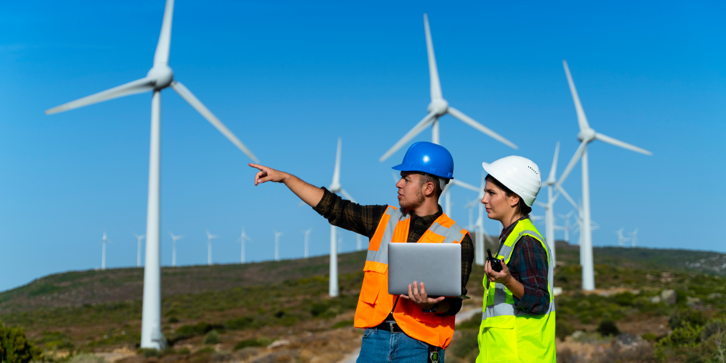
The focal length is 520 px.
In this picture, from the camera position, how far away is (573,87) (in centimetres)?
4612

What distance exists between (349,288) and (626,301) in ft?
104

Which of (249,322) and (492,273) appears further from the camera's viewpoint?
(249,322)

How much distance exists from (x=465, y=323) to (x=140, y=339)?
1709 centimetres

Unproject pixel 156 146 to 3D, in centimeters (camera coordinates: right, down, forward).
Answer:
(-897, -154, 2275)

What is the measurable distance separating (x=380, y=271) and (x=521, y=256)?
106 centimetres

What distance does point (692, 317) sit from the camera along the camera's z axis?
18516mm

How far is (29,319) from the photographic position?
46.4m

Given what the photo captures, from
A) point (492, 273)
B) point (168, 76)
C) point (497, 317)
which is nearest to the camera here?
point (492, 273)

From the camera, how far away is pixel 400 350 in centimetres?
395

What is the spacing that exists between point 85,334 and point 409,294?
35434 millimetres

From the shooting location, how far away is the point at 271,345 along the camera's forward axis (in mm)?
22406

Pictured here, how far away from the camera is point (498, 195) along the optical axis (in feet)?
13.6

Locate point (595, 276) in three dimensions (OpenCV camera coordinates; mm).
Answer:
(25409, 10408, 57094)

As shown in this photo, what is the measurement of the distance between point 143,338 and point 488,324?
22.2 metres

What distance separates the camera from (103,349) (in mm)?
23641

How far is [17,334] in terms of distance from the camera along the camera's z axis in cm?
1475

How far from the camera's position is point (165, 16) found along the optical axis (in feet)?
83.4

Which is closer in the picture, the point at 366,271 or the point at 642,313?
the point at 366,271

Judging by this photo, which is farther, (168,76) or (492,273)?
(168,76)

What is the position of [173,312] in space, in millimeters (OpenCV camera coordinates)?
(-16998, 11738, 46844)

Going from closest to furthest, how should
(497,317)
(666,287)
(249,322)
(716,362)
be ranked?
(497,317) < (716,362) < (249,322) < (666,287)

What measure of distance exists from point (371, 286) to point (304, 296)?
50.1 meters
